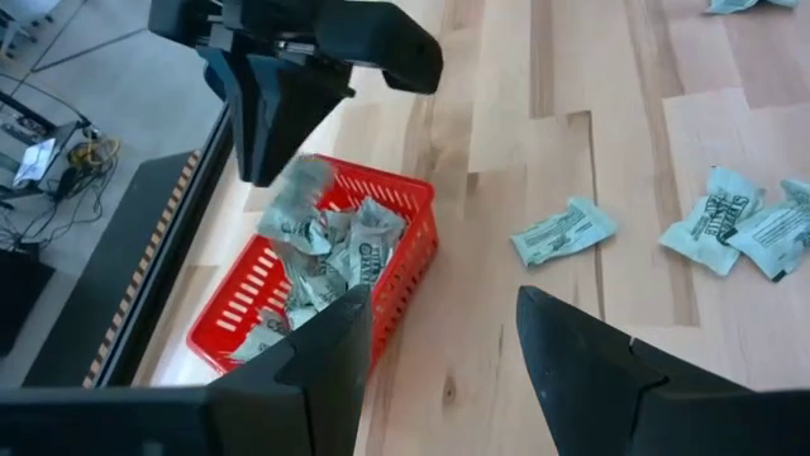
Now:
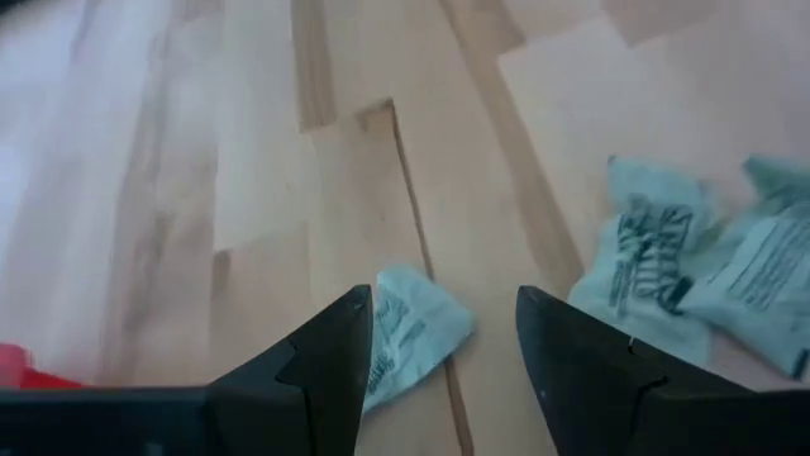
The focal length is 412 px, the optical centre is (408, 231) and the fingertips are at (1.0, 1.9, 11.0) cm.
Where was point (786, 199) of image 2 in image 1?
[798, 202]
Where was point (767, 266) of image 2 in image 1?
[776, 228]
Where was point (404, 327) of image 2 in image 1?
[581, 223]
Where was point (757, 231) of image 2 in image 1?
[777, 213]
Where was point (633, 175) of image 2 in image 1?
[722, 177]
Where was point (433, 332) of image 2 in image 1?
[595, 229]
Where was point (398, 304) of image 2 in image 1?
[579, 212]
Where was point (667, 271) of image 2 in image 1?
[726, 224]
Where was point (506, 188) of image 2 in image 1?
[650, 172]
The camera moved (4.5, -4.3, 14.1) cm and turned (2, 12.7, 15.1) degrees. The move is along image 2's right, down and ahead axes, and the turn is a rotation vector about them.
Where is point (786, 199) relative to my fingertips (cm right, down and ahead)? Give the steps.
Same point in image 1: (798, 202)
Lens distortion: small
Corrected for the turn = (798, 202) rotated by (-2, -12.7, -15.1) degrees = (637, 146)
Parallax in x = 637 - 786 = -149 px
Pixels from centre = 637 - 408 = 229 px
Depth = (focal length × move right - pixels from centre × move ahead) / parallax = (412 × 4.5 - 229 × 14.1) / (-149) = (1854 - 3228.9) / (-149) = -1374.9 / (-149) = 9.2 cm
Right of the camera = (x - centre x) × depth / focal length = (786 - 408) × 9.2 / 412 = 8.4 cm
Down from the camera = (y - centre y) × depth / focal length = (199 - 231) × 9.2 / 412 = -0.7 cm
From the fingertips = (right, down, depth) - fingertips = (8.4, -0.7, 9.2) - (1.0, 1.9, 11.0) = (7.4, -2.6, -1.8) cm
Between the fingers? no
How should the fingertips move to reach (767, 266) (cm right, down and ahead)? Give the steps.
Same point in image 1: (776, 228)
Lens distortion: small
Corrected for the turn = (776, 228) rotated by (-2, -12.7, -15.1) degrees = (628, 171)
Parallax in x = 628 - 767 = -139 px
Pixels from centre = 628 - 408 = 220 px
Depth = (focal length × move right - pixels from centre × move ahead) / parallax = (412 × 4.5 - 220 × 14.1) / (-139) = (1854 - 3102) / (-139) = -1248 / (-139) = 9.0 cm
Right of the camera ≈ 8.0 cm
Down from the camera ≈ 0.8 cm
From the fingertips = (right, down, depth) - fingertips = (8.0, 0.8, 9.0) - (1.0, 1.9, 11.0) = (7.0, -1.1, -2.0) cm
Between the fingers? no
